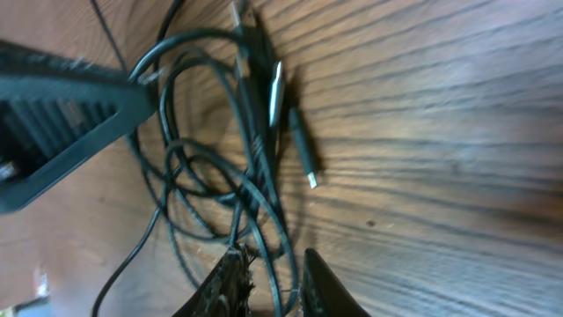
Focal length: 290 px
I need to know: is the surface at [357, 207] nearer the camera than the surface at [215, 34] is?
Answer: yes
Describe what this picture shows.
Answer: A close view of a wood-grain surface with a tangle of black cable and some small dark objects on it, with dark gripper parts at the left and bottom edges.
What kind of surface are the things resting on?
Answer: A brown wood-grain surface
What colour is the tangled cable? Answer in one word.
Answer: Black
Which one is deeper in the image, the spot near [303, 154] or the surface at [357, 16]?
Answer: the spot near [303, 154]
